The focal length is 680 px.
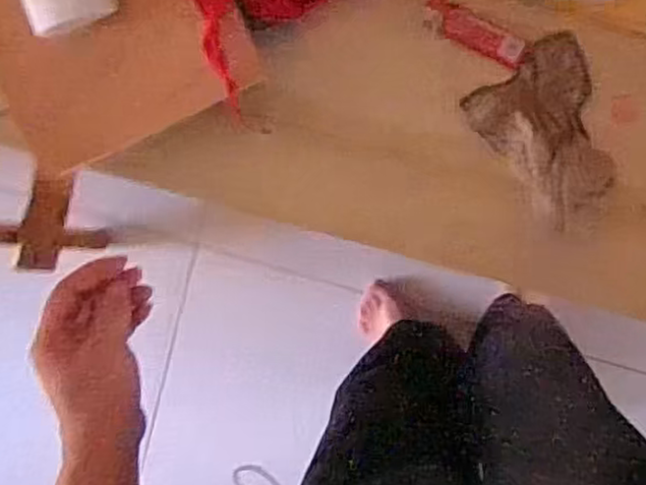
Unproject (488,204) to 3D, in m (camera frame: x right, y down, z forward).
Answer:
(0.131, -0.030, 0.530)

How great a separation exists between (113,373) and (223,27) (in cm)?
23.8

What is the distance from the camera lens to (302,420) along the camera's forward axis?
1.376m

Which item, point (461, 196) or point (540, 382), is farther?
point (540, 382)

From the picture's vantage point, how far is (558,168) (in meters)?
0.480

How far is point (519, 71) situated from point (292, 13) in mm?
171

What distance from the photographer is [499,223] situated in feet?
1.739

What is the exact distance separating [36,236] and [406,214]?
83.8 cm

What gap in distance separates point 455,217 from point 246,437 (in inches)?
37.39

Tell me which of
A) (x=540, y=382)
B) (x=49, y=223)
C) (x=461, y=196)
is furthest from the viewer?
(x=49, y=223)

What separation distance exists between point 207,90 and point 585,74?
0.914 ft

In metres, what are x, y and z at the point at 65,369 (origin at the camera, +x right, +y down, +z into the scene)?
(-0.158, 0.078, 0.438)

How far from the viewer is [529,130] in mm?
487

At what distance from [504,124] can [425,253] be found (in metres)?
0.120

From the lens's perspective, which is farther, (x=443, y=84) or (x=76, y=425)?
(x=443, y=84)

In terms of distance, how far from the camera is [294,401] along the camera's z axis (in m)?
1.378

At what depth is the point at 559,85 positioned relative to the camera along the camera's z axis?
492 mm

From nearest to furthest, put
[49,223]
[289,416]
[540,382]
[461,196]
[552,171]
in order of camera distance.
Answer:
[552,171] < [461,196] < [540,382] < [49,223] < [289,416]

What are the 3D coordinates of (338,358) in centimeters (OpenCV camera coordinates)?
(3.3, 23.3, 137.5)

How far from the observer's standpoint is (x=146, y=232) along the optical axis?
128.9 centimetres

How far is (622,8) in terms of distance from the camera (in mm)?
495

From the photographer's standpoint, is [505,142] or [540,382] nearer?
[505,142]

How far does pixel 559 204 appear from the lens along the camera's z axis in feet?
1.578
